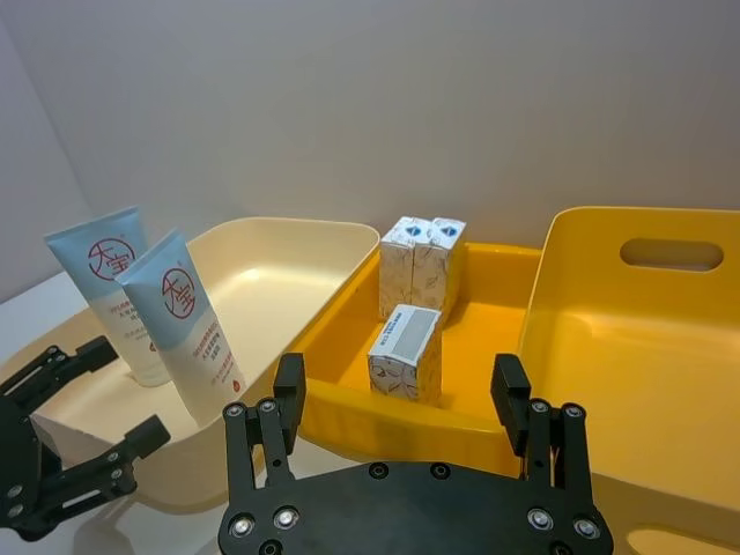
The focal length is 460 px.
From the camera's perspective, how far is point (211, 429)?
30.1cm

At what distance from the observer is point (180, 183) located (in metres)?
0.650

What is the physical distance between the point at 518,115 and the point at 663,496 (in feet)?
1.090

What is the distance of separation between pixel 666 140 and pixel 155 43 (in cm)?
56.1

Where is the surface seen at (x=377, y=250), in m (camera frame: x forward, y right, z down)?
(0.498, 0.006, -0.030)

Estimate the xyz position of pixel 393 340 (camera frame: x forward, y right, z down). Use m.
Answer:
(0.309, 0.015, 0.043)

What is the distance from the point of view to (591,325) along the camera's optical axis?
450mm

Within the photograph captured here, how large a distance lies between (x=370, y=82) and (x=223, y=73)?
189 millimetres

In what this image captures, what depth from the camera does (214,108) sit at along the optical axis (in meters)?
0.558

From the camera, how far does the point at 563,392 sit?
387 mm

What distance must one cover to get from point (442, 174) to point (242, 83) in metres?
0.257

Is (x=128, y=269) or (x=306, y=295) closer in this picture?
(x=128, y=269)

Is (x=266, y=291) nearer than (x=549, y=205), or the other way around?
(x=549, y=205)

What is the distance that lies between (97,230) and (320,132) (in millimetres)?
249

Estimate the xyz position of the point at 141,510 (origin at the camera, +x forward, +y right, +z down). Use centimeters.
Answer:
(34.2, -17.5, 17.7)

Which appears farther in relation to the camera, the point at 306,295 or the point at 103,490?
the point at 306,295

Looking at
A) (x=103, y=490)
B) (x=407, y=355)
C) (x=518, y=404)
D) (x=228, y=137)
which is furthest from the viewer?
(x=228, y=137)

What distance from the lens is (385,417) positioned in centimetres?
30.2

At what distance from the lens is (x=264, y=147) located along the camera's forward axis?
55.7cm

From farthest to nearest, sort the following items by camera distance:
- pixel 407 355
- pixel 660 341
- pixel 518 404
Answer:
1. pixel 660 341
2. pixel 407 355
3. pixel 518 404

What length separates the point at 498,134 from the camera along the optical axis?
1.412 ft

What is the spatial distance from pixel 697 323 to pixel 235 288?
1.723 feet

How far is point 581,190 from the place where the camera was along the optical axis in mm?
423
